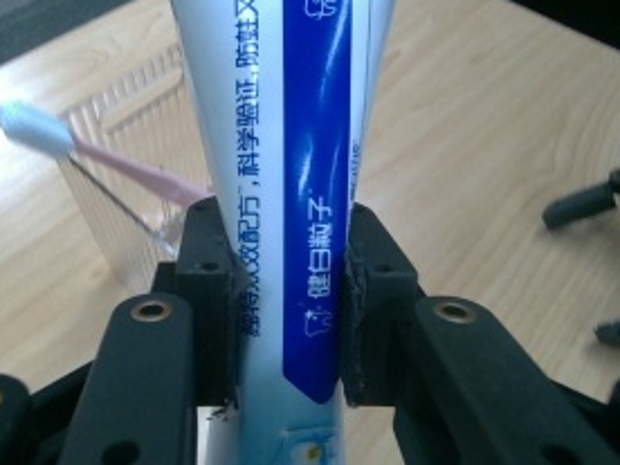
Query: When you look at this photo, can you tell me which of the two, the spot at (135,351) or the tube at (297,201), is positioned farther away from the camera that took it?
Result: The tube at (297,201).
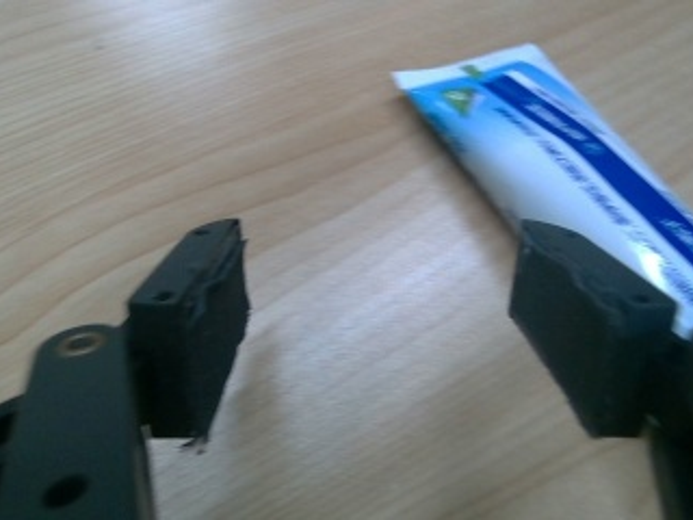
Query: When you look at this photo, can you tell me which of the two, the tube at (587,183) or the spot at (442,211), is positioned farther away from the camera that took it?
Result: The spot at (442,211).
